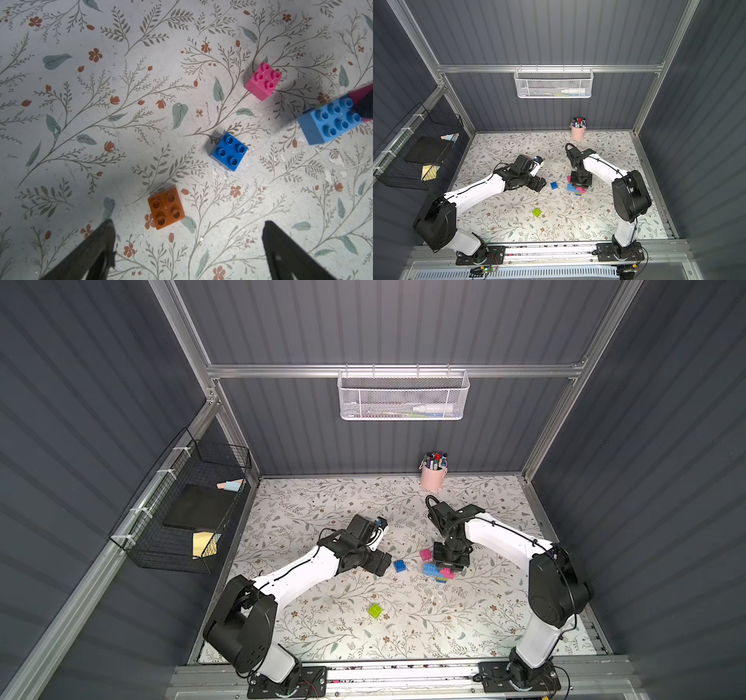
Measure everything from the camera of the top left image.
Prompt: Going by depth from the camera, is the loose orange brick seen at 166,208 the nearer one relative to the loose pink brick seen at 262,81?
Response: Yes

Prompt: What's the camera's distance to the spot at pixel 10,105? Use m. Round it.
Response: 0.19

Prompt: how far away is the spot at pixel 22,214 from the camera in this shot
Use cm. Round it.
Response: 17

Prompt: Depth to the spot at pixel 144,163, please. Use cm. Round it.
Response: 19

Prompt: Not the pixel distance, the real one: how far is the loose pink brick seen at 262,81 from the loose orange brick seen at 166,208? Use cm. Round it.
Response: 18

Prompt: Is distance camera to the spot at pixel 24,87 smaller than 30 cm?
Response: Yes

